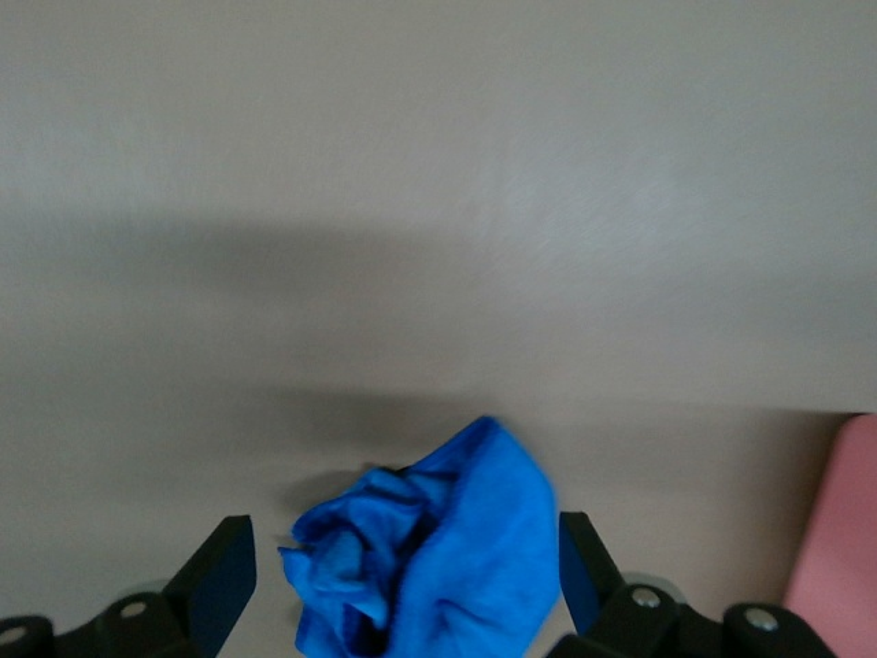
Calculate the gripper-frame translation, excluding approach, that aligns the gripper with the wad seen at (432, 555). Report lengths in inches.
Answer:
Adjust 0.3 inches to the right and 2.2 inches down.
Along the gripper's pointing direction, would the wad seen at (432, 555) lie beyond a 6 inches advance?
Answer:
No
